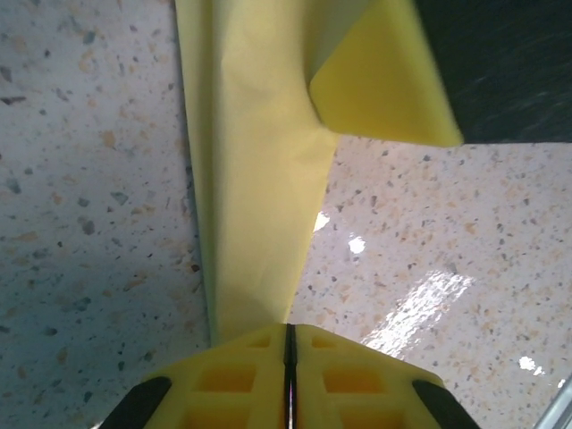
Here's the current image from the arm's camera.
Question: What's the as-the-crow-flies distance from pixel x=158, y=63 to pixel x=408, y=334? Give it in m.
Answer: approx 0.118 m

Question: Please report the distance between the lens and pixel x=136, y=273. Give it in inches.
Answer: About 3.4 in.

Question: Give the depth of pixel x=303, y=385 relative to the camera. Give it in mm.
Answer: It's roughly 61 mm from the lens.

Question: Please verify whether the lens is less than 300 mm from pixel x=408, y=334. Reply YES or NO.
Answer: YES

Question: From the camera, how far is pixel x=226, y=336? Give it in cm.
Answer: Approximately 9.1 cm.

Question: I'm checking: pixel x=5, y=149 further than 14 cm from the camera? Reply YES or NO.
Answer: NO

